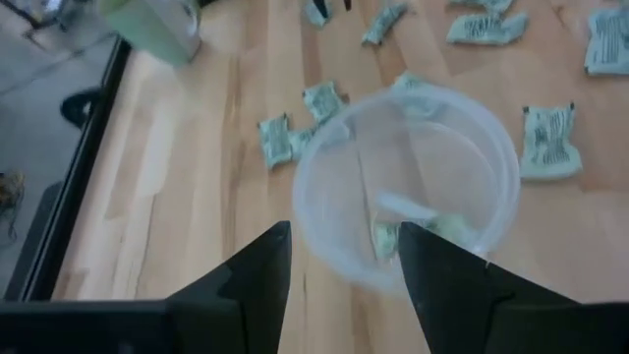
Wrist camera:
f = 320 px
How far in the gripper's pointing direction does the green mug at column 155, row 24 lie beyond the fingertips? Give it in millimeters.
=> around 328 mm
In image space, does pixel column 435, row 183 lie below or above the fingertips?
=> above
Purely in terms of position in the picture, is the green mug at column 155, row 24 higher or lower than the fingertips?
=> higher
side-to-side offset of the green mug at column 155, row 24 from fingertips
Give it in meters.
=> left 0.208 m
